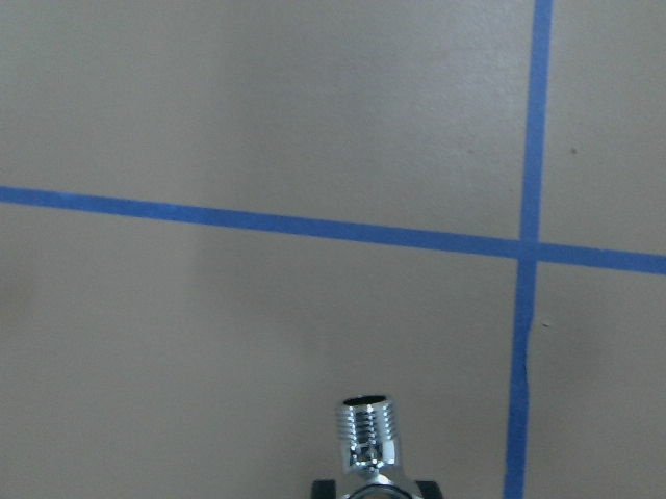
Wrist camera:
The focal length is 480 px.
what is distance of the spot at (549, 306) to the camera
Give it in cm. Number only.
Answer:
25.4
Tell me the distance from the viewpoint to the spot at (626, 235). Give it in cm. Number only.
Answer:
25.5
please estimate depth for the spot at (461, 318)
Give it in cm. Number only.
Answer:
25.8
